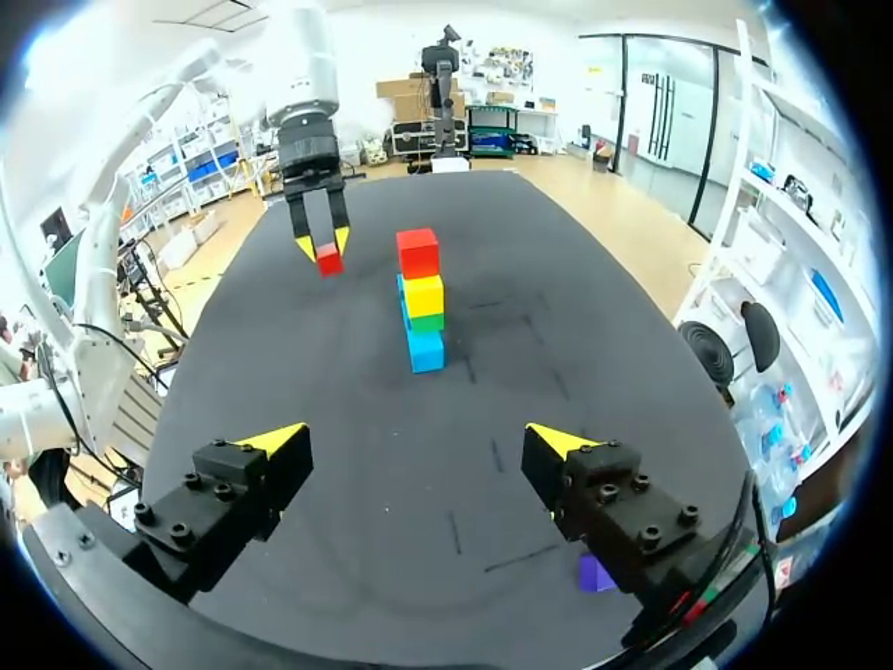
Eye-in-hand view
The yellow cube at (423, 292) is roughly 0.029 m across.
The real-world width of the red cube at (416, 244) is close to 0.030 m.
